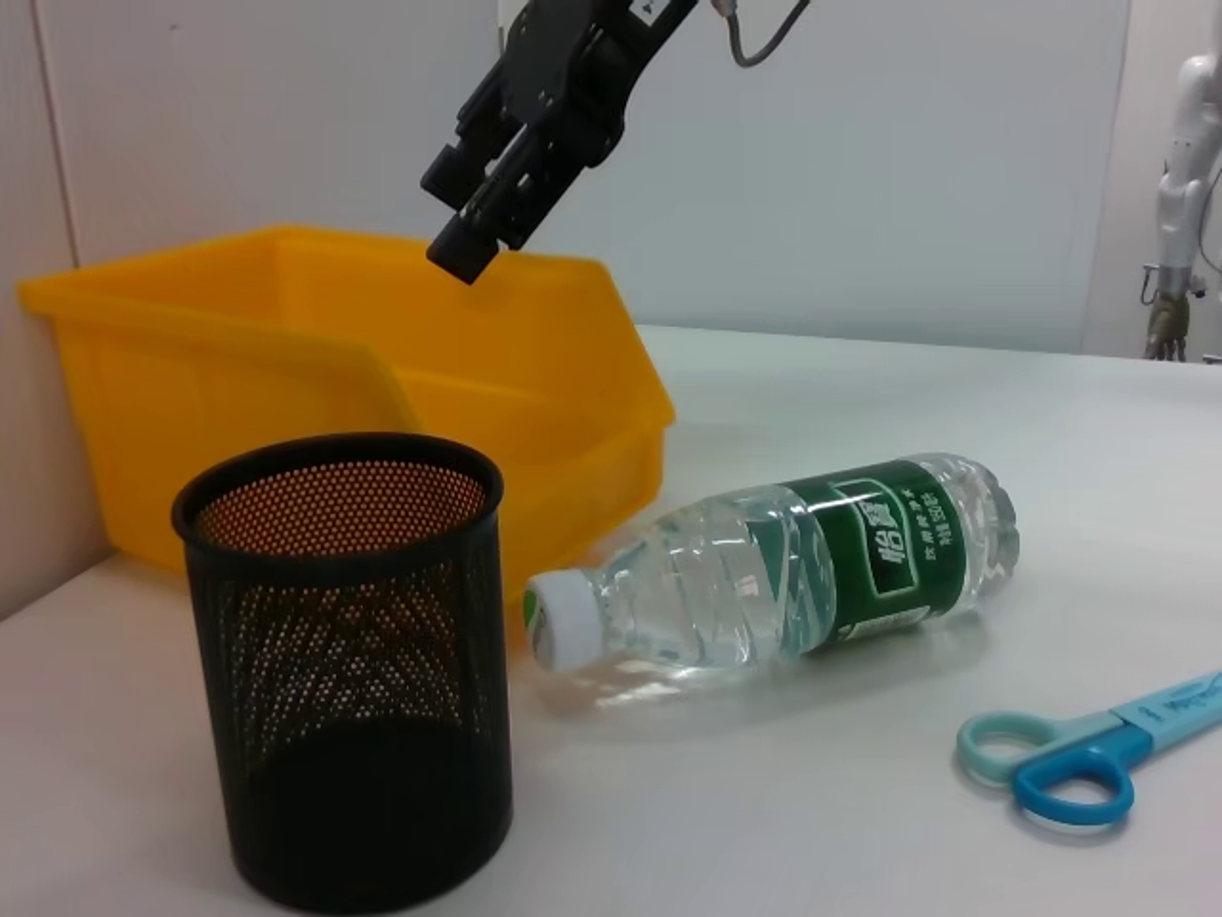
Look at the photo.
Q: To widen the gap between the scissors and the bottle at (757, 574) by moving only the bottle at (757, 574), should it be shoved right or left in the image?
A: left
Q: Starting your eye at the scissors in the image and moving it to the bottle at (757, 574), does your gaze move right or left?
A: left
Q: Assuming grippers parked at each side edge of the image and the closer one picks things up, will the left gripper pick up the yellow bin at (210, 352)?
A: yes
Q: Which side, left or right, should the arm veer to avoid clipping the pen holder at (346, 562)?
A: right
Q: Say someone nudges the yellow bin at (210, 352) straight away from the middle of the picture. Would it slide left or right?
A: left
